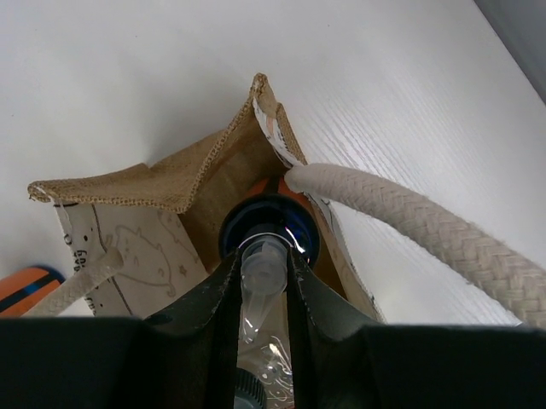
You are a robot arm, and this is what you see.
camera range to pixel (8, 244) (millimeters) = 324
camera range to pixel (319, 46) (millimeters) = 286
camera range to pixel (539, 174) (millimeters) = 304
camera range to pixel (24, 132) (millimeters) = 303
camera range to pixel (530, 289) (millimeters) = 63
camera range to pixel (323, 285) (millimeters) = 100
